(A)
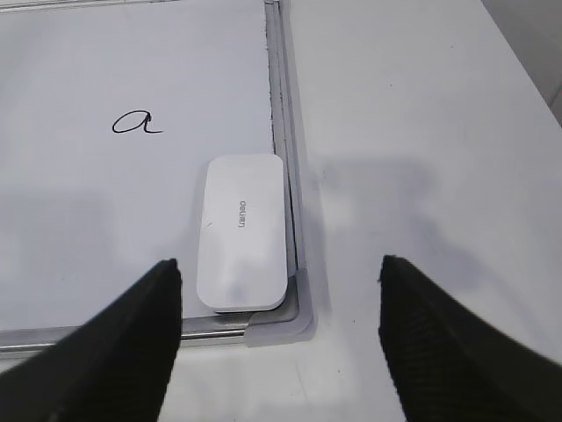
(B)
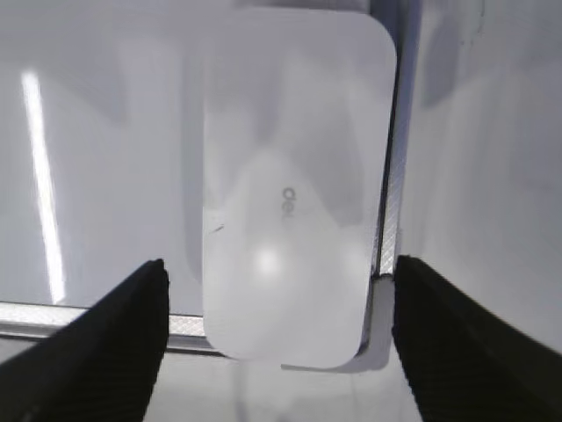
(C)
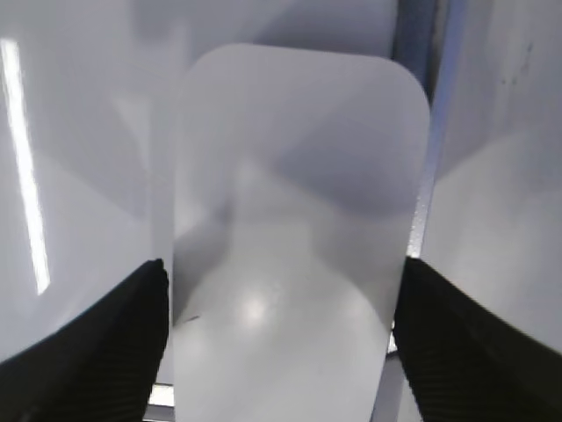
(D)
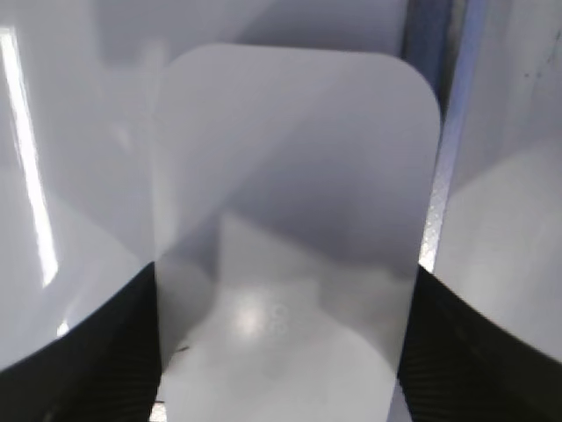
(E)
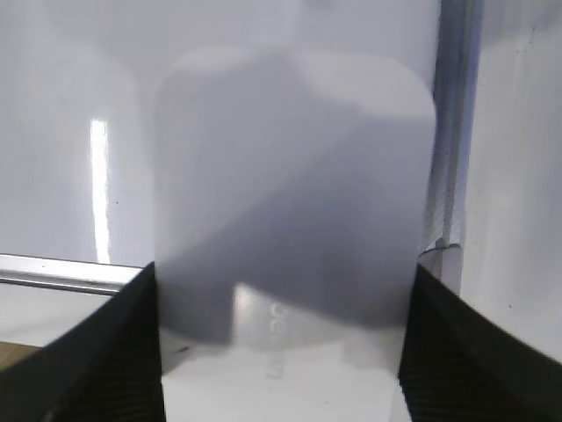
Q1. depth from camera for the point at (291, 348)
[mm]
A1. 106 mm

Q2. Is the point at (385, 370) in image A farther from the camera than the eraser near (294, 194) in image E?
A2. yep

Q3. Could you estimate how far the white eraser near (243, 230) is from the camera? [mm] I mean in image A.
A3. 315 mm

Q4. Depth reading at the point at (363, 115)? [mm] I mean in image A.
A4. 418 mm

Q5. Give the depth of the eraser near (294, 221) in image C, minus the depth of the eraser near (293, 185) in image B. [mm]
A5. -55 mm

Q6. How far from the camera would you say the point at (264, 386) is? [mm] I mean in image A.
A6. 280 mm

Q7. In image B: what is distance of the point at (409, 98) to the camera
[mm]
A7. 172 mm

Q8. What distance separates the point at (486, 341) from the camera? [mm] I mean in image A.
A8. 78 mm

